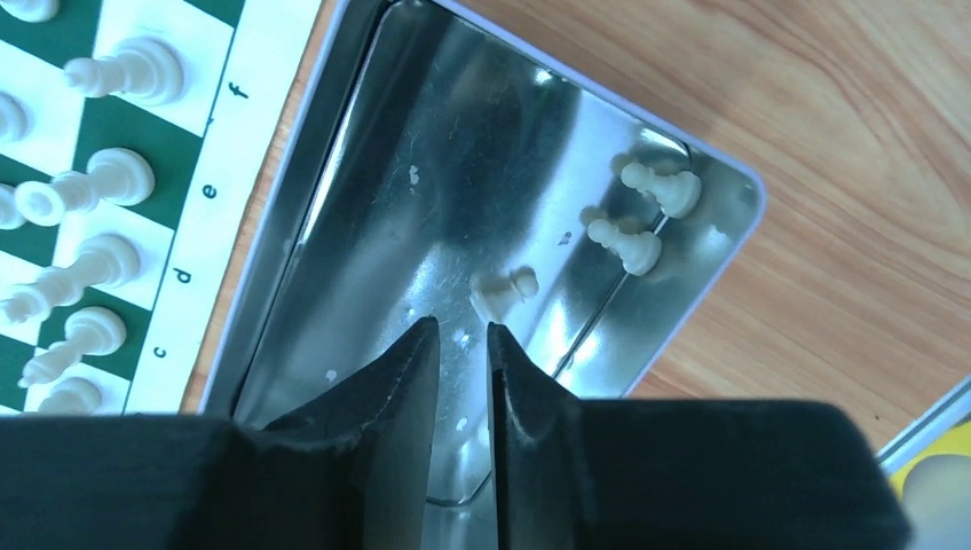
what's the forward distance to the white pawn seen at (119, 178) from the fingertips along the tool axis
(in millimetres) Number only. 42
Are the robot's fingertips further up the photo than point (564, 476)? yes
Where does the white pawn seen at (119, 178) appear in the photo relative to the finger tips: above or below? above
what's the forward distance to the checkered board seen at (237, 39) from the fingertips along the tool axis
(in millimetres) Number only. 70
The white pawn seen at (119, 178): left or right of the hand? left
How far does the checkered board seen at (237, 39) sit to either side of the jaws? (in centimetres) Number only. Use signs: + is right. -6.9
